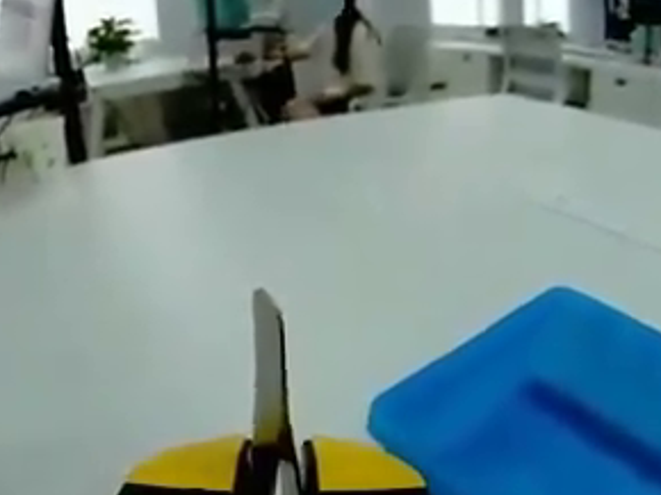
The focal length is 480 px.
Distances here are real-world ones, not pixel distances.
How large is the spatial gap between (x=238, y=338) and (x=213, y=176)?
1.008 feet

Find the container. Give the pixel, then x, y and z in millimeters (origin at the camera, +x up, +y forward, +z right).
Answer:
(632, 489), at (-102, 155, 129)

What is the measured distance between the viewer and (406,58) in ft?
7.465

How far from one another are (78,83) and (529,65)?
8.912 ft

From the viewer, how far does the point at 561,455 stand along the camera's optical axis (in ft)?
0.586

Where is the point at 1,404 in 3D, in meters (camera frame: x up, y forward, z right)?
(-0.087, 0.200, -0.167)

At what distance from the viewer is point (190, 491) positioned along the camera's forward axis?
0.075 meters

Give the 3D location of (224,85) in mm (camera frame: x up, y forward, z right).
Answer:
(790, 2227, -511)

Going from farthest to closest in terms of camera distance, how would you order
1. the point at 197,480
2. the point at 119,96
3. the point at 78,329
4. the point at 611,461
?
1. the point at 119,96
2. the point at 78,329
3. the point at 611,461
4. the point at 197,480

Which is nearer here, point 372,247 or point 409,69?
point 372,247

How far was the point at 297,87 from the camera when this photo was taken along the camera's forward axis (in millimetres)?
2381

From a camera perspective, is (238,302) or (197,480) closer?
(197,480)

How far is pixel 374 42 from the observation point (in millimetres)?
2075

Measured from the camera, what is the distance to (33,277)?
0.322m

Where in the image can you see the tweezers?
[267, 400]

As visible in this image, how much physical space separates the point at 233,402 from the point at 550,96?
294.2cm

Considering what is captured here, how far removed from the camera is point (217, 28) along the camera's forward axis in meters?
1.701

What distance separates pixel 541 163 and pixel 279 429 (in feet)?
1.832

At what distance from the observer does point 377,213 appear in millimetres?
426
